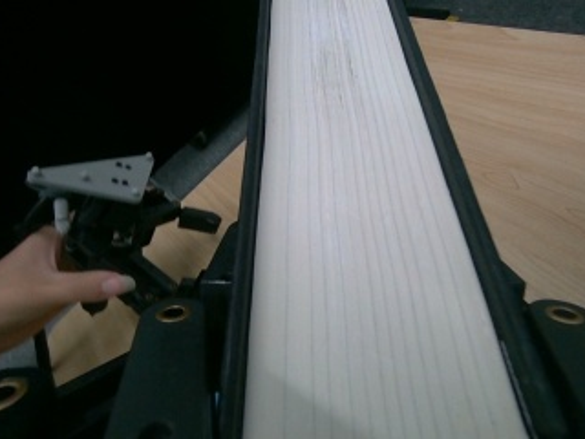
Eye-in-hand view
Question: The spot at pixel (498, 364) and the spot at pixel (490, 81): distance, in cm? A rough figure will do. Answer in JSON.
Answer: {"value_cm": 40}

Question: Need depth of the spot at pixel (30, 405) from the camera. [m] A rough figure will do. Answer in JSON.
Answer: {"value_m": 0.06}

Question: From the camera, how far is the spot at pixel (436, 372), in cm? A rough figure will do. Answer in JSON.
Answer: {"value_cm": 6}

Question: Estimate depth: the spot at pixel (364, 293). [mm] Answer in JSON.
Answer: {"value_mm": 71}

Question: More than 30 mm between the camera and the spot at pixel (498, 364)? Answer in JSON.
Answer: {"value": true}

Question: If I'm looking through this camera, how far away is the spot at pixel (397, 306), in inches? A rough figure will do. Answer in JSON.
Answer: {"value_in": 3}

